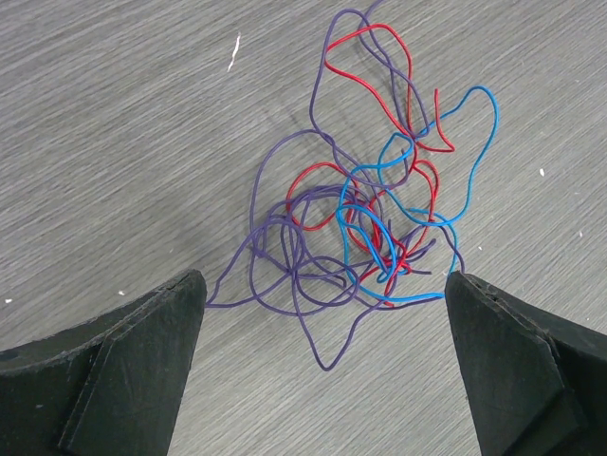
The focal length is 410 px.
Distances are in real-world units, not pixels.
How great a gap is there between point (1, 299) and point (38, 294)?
17 mm

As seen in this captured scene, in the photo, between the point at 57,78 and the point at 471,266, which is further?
the point at 471,266

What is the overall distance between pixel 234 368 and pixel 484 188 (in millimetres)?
214

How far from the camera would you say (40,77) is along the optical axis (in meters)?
0.239

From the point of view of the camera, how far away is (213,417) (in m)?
0.257

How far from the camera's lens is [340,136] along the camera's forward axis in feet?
0.892

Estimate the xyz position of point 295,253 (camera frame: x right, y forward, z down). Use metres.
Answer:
(-0.005, 0.266, 0.016)

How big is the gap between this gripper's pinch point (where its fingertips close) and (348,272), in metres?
0.110

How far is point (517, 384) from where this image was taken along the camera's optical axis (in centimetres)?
9.0

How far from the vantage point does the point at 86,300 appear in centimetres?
24.4

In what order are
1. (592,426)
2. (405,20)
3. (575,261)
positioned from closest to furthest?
(592,426)
(405,20)
(575,261)

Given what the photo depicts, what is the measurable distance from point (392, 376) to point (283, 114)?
0.628 feet

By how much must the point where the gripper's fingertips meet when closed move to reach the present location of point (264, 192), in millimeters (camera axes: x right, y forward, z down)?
(-34, 114, -41)

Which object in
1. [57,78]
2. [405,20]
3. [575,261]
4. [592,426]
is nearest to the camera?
[592,426]

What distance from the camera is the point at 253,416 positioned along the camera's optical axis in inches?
10.31

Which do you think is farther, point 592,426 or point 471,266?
point 471,266

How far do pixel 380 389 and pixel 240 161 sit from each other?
7.08 inches

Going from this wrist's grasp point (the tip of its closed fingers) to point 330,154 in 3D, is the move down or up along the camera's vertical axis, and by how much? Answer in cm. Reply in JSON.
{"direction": "up", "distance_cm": 6.7}

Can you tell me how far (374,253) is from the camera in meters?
0.271

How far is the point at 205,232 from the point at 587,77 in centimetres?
32.0

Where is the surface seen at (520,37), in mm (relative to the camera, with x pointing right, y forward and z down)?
(166, 299, -146)

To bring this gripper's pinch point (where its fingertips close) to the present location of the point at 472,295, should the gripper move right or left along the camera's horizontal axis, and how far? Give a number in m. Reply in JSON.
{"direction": "right", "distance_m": 0.041}

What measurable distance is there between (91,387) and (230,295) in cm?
17.9

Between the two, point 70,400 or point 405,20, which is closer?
point 70,400

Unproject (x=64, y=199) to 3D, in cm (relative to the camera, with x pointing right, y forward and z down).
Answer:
(-13.4, 24.1, -1.6)

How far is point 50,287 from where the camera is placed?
240mm

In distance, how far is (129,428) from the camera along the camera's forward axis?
0.095m
